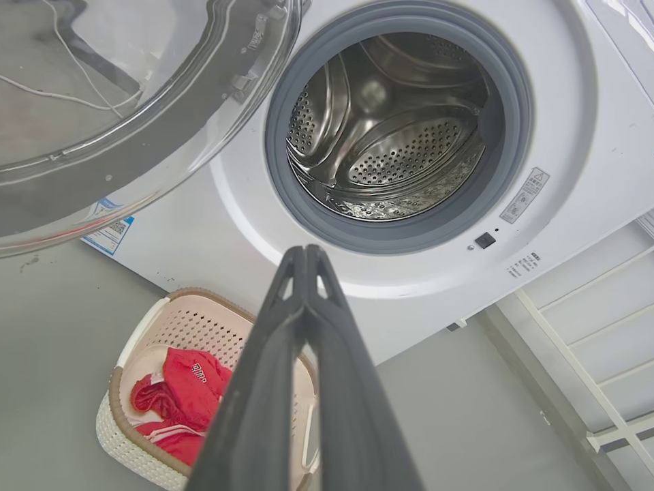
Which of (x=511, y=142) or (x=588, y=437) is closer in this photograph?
(x=511, y=142)

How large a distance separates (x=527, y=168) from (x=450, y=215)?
0.384ft

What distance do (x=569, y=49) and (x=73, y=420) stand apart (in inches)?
30.49

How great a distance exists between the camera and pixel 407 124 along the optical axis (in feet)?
2.600

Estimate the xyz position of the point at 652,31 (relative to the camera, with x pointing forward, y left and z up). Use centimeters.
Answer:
(34.5, -34.8, 22.9)

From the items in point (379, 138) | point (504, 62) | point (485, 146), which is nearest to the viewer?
point (504, 62)

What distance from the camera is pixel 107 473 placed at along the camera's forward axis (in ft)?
1.414

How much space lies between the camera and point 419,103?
762 mm

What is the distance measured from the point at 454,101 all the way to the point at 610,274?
129.7cm

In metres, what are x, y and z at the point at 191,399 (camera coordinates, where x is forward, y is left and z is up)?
(0.478, 0.198, -0.223)

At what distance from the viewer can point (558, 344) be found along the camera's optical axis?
5.255 ft

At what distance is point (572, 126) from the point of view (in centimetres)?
41.7

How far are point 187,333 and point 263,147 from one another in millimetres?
348

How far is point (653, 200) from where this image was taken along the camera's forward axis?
449 millimetres

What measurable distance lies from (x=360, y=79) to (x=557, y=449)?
1652 mm

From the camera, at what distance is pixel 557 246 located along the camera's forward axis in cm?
49.8

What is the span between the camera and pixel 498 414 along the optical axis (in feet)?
4.162

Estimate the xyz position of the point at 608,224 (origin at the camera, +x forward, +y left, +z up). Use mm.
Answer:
(472, -389, 30)

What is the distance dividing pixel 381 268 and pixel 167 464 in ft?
1.297

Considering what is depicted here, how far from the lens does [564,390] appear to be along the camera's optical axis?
1.616 meters

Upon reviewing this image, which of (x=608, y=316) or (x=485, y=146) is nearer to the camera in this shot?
(x=485, y=146)

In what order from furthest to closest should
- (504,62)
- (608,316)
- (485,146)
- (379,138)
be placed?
(608,316) → (379,138) → (485,146) → (504,62)
